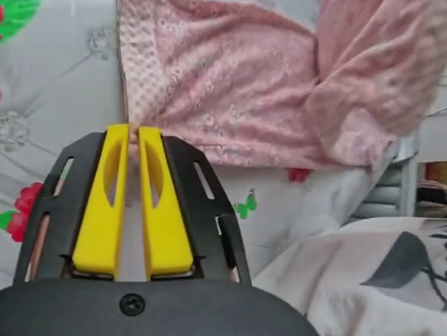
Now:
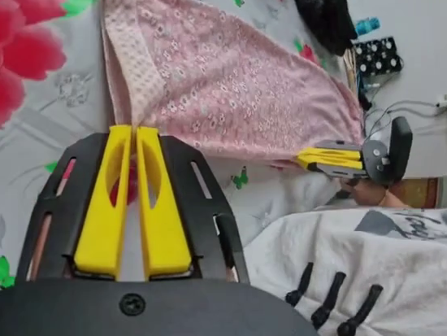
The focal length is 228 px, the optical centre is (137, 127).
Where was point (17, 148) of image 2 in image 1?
out of view
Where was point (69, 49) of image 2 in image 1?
[4, 81]
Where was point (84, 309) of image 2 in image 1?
on the gripper
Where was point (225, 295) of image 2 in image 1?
on the gripper
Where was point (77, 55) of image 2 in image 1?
[13, 88]
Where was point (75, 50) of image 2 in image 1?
[10, 81]
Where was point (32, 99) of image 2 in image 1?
out of view
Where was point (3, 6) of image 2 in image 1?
out of view
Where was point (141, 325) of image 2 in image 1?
on the gripper
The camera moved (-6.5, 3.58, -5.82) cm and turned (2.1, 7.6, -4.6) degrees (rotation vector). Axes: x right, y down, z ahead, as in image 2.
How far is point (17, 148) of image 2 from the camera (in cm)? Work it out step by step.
In image 1: out of view, so can't triangulate
Depth by eye ~ 18.8 cm
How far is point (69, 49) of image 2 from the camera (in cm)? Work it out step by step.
In image 1: (4, 81)
Lens distortion: too large to triangulate
Depth by eye ~ 22.0 cm
